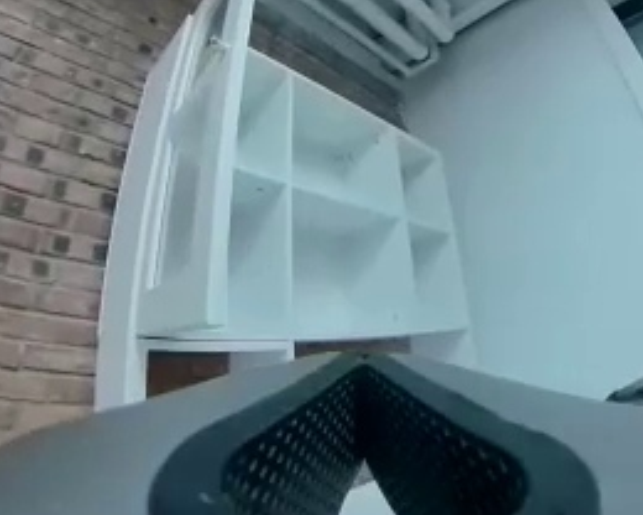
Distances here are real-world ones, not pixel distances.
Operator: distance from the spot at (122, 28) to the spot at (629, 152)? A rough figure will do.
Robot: 1721 mm
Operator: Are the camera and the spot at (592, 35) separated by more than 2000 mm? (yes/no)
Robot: no
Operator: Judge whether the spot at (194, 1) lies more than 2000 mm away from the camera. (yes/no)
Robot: no
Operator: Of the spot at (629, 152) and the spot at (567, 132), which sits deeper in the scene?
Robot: the spot at (567, 132)
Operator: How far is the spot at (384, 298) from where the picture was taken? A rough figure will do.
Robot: 1078 mm
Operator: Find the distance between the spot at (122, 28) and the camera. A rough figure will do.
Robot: 886 mm
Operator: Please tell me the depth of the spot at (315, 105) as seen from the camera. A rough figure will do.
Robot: 1008 mm
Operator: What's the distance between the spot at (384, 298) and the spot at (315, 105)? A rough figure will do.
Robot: 594 mm
